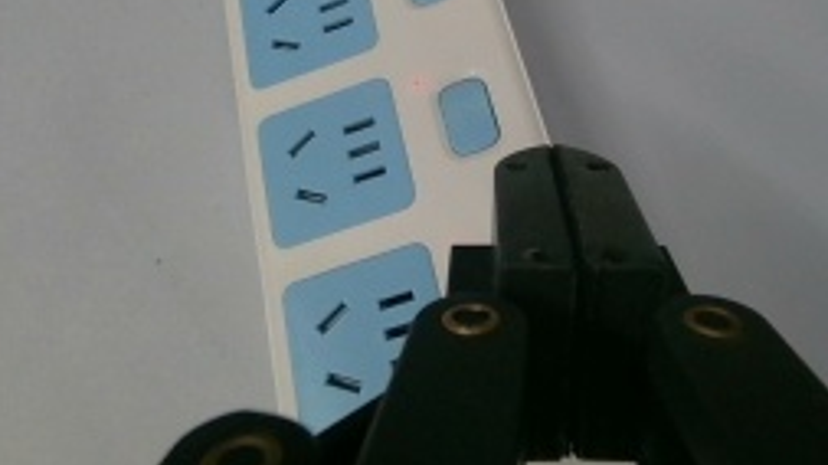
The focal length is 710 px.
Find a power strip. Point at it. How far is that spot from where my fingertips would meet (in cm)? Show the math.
Where the fingertips would meet: pixel (533, 192), depth ≈ 11.2 cm
Power strip: pixel (378, 73), depth ≈ 16.9 cm
Ahead = object depth - fingertip depth = 16.9 - 11.2 = 5.7 cm
Right of the fingertips ≈ -3.2 cm
Down from the fingertips ≈ -2.5 cm
Straight-line distance = √(ahead² + right² + down²) = √(5.7² + (-3.2)² + (-2.5)²) = 7.0 cm
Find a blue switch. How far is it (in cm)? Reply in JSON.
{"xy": [466, 103], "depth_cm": 16.1}
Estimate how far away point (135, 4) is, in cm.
23.5
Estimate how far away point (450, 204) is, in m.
0.153
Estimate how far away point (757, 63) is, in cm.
17.9
